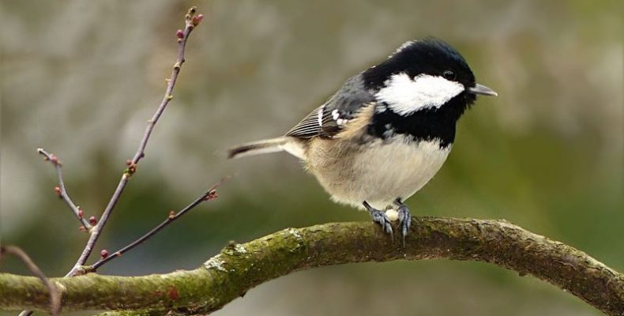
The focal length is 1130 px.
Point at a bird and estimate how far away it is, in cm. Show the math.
Position in the image: (385, 129)
Opposite edges: (316, 177), (468, 68)
Span in the image = √((468 − 316)² + (177 − 68)²) = 187 px
Actual span ≈ 6.9 cm
Depth = focal length × actual span ÷ span in the image = 1130 × 6.9 ÷ 187 = 41.7 cm
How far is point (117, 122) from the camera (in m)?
0.473
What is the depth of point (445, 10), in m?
0.491
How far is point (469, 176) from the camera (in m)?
0.485
